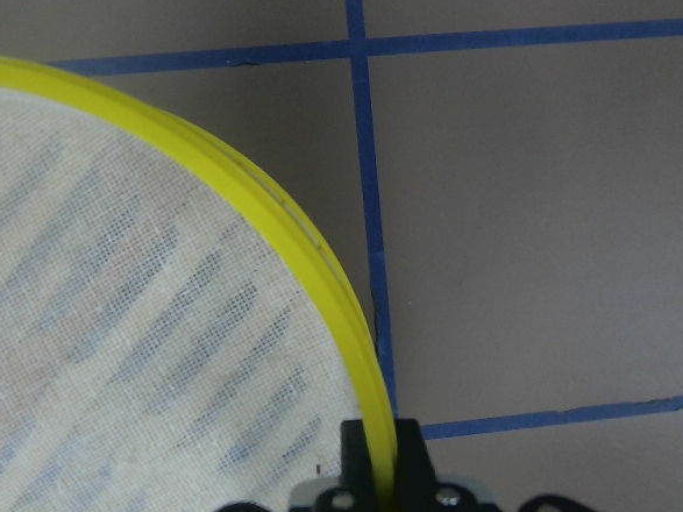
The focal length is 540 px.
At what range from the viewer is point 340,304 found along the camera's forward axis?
12.3cm

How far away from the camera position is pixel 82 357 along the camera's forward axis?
158 mm

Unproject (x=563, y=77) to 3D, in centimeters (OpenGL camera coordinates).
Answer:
(13.3, 10.7, -32.0)

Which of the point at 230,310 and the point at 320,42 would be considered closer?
the point at 230,310

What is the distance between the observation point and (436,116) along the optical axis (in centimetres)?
31.8

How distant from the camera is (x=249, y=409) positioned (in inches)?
6.27

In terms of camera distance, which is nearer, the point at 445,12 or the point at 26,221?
the point at 26,221

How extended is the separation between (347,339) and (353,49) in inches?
9.17

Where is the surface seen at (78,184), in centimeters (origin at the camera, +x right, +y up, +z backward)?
(-7.2, 2.0, -14.7)

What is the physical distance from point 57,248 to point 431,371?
24.2cm

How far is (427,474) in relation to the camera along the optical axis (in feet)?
0.41

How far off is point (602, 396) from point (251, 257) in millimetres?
291

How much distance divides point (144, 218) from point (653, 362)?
1.096 ft

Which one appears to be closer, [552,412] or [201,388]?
[201,388]

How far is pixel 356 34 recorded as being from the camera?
310 millimetres

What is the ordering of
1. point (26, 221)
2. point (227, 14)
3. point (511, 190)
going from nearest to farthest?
point (26, 221), point (227, 14), point (511, 190)

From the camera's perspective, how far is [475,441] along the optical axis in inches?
13.59

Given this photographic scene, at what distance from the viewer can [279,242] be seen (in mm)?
120

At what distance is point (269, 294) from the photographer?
0.15 m

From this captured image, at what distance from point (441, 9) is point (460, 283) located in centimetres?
16.2

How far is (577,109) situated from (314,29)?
0.16 metres

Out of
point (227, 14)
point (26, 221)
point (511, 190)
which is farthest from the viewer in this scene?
point (511, 190)

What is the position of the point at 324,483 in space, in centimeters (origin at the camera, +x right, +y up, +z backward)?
(-0.4, -5.3, -12.5)
